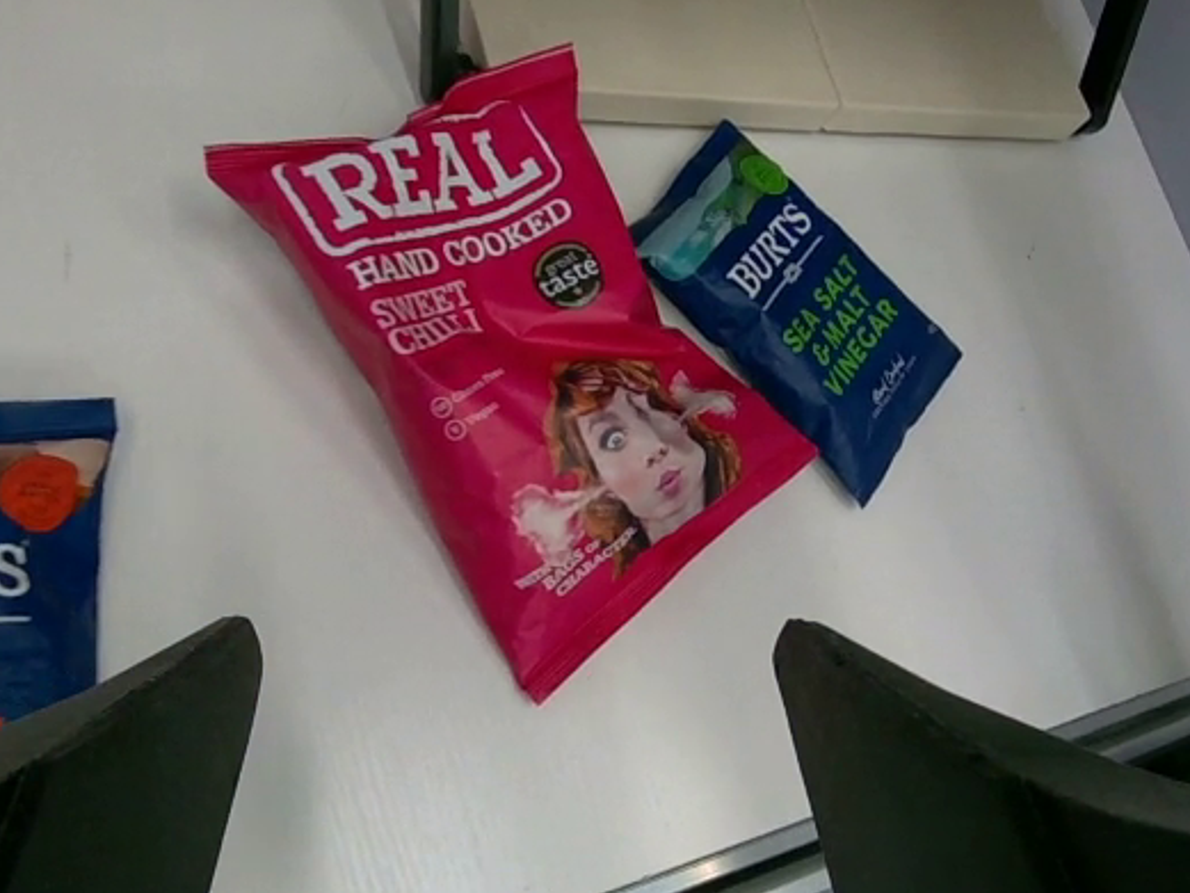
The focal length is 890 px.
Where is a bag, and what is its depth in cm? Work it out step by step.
Pixel: (581, 451)
Edge pixels: (401, 131), (671, 573)
Size in the image = √((671 - 401)² + (573 - 131)²) = 518 px
Actual size ≈ 22.8 cm
Distance from the camera = focal length · actual size / size in the image = 890 · 22.8 / 518 = 39.2 cm
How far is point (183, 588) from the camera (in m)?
0.36
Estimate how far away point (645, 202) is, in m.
0.49
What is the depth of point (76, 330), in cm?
37.0
